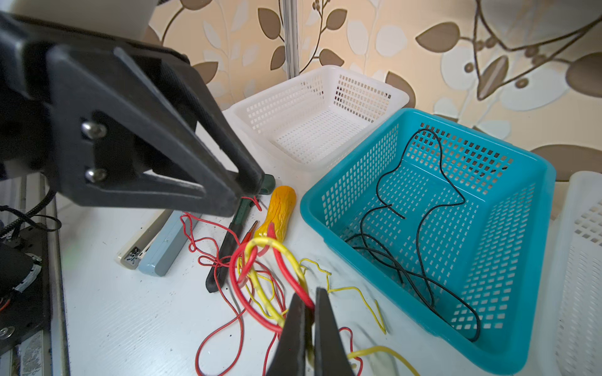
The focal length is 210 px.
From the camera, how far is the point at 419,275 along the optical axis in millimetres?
317

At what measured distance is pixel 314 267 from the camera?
33.8 centimetres

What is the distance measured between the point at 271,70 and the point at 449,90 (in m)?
0.574

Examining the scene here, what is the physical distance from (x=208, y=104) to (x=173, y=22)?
0.591 meters

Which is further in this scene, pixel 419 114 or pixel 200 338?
pixel 419 114

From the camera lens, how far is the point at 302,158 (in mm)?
500

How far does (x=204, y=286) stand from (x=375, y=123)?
399 mm

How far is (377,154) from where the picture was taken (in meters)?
0.411

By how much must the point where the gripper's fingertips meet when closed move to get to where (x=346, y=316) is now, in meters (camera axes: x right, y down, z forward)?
(0.053, 0.126, 0.201)

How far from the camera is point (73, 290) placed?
0.320 meters

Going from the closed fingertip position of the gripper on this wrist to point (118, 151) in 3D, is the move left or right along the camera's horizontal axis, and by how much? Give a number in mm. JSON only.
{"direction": "left", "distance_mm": 87}

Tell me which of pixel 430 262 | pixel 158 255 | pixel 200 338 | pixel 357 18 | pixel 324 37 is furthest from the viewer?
pixel 324 37

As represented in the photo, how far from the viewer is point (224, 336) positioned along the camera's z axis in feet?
0.922

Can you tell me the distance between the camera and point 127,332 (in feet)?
0.934

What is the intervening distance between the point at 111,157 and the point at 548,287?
1.247ft

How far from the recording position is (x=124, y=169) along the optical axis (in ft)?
0.340

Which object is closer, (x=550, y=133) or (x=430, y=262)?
(x=430, y=262)

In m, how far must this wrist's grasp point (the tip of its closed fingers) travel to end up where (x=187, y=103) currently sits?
0.116

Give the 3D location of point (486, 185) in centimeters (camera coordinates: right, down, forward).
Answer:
(34.1, 0.6, 40.6)

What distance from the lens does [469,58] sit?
1.348 ft

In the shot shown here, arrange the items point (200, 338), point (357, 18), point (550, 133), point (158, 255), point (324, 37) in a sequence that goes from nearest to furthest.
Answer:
1. point (200, 338)
2. point (158, 255)
3. point (550, 133)
4. point (357, 18)
5. point (324, 37)

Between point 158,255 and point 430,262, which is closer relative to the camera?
point 158,255

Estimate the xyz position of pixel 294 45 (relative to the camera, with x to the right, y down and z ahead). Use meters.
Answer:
(-0.050, -0.451, 0.745)

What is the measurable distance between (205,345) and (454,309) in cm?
33.4

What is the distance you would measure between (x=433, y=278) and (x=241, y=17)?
0.763 meters

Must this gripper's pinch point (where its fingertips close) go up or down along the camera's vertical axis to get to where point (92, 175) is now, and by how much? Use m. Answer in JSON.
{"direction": "up", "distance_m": 0.053}

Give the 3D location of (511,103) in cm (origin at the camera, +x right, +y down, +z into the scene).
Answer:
(37.9, -13.8, 39.3)
